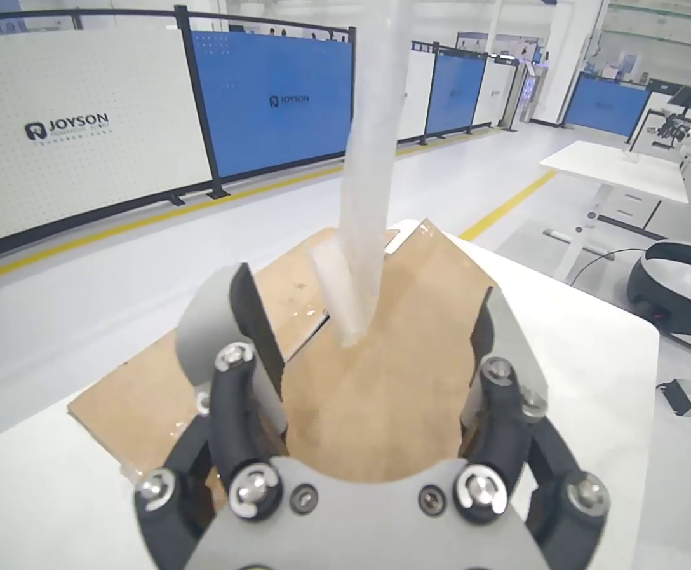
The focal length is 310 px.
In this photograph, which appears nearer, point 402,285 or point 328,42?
point 402,285

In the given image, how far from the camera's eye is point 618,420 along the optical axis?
0.359 metres

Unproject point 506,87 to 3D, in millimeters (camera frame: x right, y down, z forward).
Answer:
(2503, -3106, 4446)

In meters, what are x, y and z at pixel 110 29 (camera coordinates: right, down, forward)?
(-1.233, -1.326, 1.542)

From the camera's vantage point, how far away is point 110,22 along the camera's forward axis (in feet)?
5.129

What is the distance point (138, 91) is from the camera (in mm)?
1756

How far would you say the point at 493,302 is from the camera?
0.111 metres

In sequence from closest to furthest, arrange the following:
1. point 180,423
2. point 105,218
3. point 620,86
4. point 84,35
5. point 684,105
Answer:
point 180,423
point 84,35
point 105,218
point 684,105
point 620,86

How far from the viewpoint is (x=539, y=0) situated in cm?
425.9

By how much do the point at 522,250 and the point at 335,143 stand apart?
6.496 ft

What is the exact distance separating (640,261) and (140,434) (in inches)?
81.00

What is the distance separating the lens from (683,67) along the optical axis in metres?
3.785

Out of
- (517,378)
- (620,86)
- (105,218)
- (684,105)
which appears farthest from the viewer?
(620,86)

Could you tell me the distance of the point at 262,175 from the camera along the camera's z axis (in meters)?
2.586

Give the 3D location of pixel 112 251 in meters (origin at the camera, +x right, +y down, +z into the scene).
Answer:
(-1.222, -0.174, 1.638)

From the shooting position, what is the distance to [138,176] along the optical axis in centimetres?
196.1

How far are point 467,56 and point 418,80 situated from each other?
3.266 feet

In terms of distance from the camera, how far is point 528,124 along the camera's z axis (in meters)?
5.103

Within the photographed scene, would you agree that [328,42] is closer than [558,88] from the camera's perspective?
Yes

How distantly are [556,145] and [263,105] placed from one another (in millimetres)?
4211

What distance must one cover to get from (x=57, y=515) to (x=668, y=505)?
4.742 ft

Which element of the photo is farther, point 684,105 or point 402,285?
point 684,105

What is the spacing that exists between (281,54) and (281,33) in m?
0.178
